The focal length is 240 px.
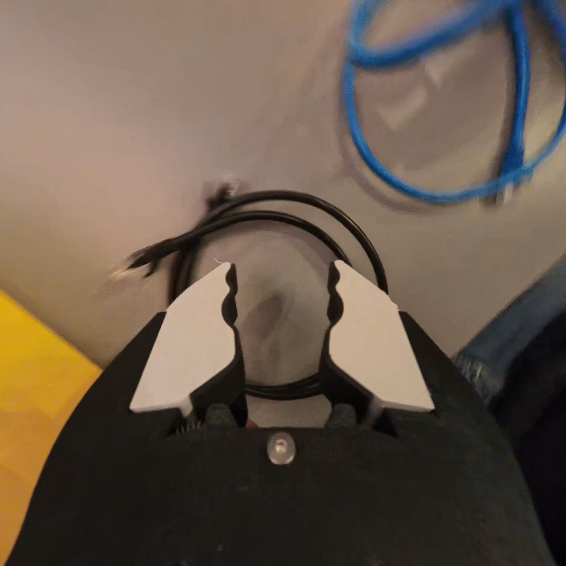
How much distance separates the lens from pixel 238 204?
0.16m

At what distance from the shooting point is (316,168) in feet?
0.53

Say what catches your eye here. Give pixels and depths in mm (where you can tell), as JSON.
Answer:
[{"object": "black ethernet cord", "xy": [306, 202]}, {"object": "yellow bin", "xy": [36, 383], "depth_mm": 123}]

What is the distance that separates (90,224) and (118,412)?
143mm

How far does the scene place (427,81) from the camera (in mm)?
159

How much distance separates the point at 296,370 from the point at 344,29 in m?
0.23

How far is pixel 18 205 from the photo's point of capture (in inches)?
5.79

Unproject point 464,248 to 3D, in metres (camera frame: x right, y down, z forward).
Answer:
(0.138, -0.026, 0.181)

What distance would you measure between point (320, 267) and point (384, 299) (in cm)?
8.0

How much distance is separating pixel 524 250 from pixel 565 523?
0.17 metres

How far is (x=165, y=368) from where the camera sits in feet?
0.23

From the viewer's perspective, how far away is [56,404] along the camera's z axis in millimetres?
122

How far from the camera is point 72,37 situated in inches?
5.37

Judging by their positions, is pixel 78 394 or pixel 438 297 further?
pixel 438 297

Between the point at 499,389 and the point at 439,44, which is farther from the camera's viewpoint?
the point at 499,389

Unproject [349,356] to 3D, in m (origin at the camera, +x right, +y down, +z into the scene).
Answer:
(0.020, 0.023, 0.073)

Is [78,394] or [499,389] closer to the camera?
[78,394]

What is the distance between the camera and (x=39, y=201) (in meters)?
0.15
